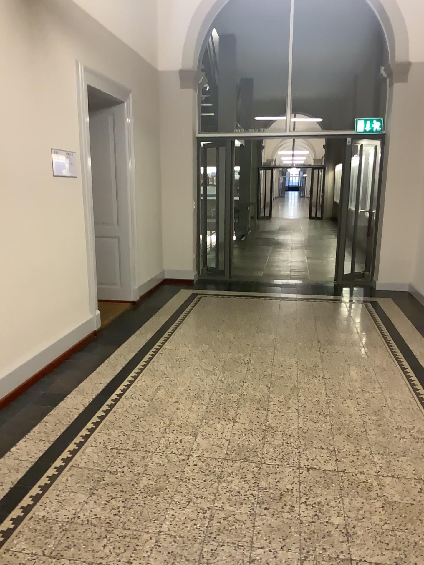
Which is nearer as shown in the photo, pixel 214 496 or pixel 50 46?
pixel 214 496

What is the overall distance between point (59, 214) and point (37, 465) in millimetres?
2090

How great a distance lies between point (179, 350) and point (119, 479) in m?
1.85

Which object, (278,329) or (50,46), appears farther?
(278,329)

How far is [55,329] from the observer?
386 centimetres

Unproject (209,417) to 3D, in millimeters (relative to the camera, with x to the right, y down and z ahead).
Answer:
(-8, 906, 3014)

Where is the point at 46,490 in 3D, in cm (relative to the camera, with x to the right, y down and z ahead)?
(-80, 104, 229)

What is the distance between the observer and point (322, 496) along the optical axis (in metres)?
2.26

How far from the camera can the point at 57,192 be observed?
3818mm

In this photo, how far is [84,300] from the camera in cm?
444

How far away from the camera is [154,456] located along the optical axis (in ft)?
8.41

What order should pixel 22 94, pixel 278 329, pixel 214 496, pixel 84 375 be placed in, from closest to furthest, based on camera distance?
pixel 214 496
pixel 22 94
pixel 84 375
pixel 278 329

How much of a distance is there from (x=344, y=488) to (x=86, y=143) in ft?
11.7

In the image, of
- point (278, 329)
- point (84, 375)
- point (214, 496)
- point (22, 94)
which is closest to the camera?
point (214, 496)

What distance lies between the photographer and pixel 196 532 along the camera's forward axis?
6.69 feet

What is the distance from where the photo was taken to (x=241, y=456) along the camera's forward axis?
2.57 metres

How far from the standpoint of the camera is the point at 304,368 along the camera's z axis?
150 inches

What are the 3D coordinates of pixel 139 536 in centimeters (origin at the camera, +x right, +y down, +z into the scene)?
(-31, 112, 201)

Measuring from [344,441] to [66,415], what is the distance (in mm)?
1734

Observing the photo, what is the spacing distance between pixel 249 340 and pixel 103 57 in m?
3.15

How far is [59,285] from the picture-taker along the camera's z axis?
392cm

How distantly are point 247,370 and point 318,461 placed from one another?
1.28 meters

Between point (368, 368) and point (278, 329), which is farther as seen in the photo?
point (278, 329)
